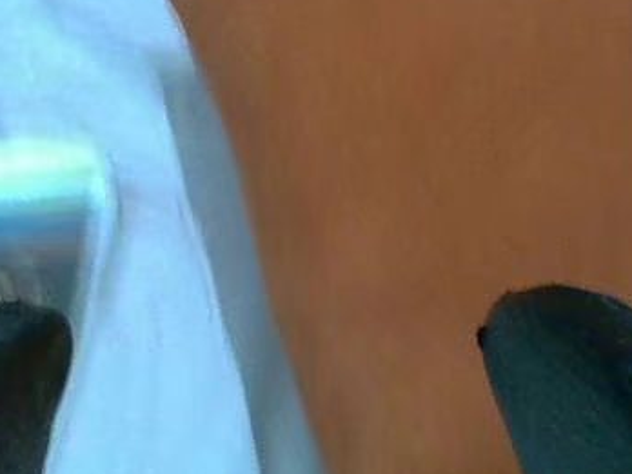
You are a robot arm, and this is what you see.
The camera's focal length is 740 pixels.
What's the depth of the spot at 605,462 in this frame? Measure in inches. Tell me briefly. The distance from the camera to the spot at 605,462 is 2.9 inches.
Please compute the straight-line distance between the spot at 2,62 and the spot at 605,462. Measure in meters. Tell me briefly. Going straight from the spot at 2,62 to the spot at 605,462 covers 0.356 meters.
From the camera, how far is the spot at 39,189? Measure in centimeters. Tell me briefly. The distance between the lens and the spot at 39,189 is 29.4 centimeters.
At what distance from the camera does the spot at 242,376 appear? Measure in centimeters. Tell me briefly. From where the picture was taken, the spot at 242,376 is about 23.9 centimeters away.
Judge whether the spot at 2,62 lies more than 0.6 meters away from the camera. Nope
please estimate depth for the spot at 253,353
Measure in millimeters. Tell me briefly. The spot at 253,353 lies at roughly 245 millimeters from the camera.
